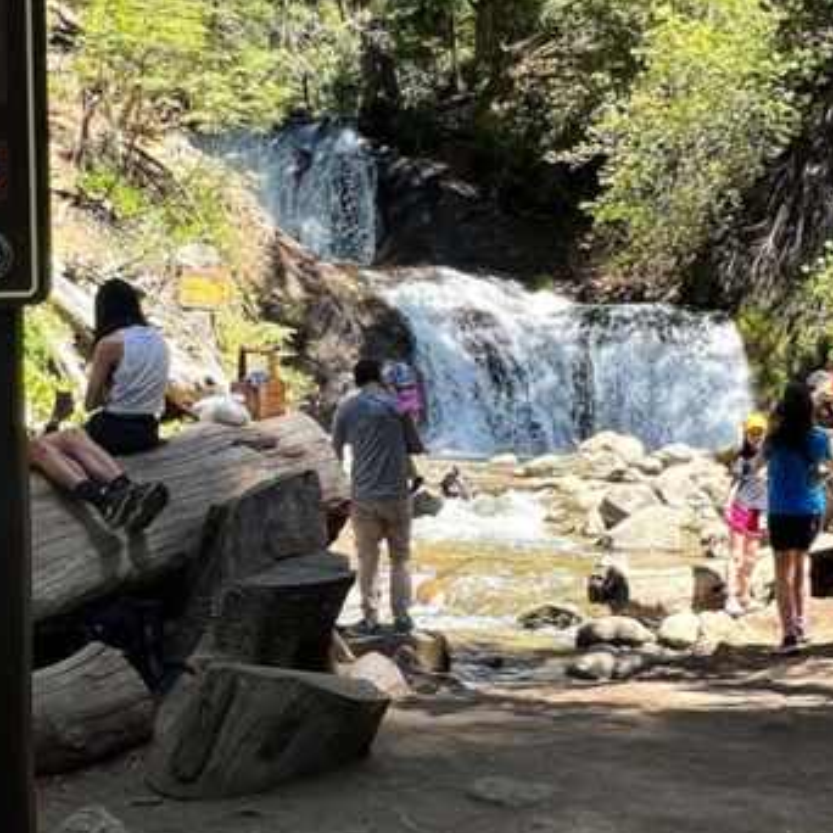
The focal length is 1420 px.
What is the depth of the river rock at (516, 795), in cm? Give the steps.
Opposite edges: (467, 787), (554, 797)
True size ≈ 30.6 cm
Size in pixels = √((554 - 467)² + (797 - 787)²) = 88 px
Depth = focal length · true size / size in pixels = 1420 · 30.6 / 88 = 493.8 cm
